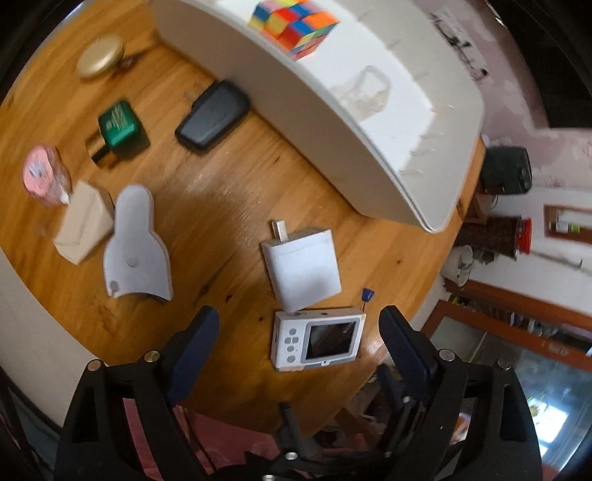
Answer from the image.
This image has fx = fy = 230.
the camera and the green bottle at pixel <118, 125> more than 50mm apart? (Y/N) Y
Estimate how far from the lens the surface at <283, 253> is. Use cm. Looks like 16cm.
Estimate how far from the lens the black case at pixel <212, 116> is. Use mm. 133mm from the camera.
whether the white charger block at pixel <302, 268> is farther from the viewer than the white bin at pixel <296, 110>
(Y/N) Y
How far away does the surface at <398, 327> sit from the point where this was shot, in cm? Close to 9cm.
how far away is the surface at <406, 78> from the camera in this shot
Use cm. It's about 22cm away.
